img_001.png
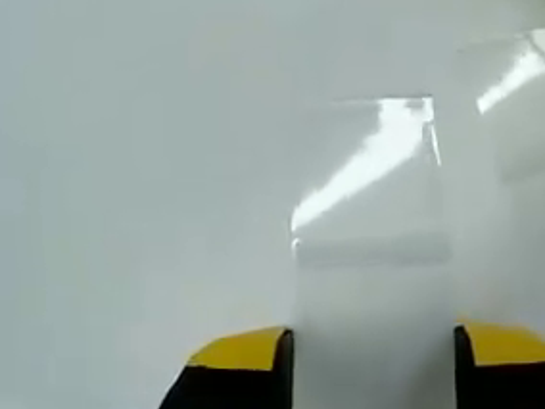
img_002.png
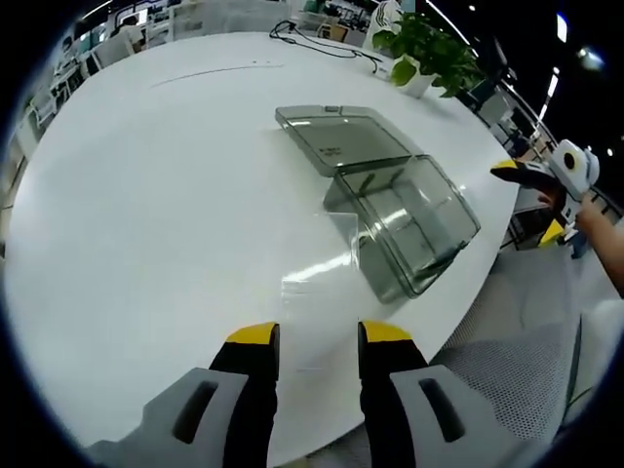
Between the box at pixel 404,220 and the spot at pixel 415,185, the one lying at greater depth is the spot at pixel 415,185.
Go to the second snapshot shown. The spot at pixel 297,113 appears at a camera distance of 21.3 cm.
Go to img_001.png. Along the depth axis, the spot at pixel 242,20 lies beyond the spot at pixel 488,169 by 3.9 cm.
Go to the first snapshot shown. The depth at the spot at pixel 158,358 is 14.1 cm.
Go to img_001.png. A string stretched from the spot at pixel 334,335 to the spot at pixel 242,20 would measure 13.4 cm.
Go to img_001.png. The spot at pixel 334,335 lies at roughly 12.8 cm from the camera.
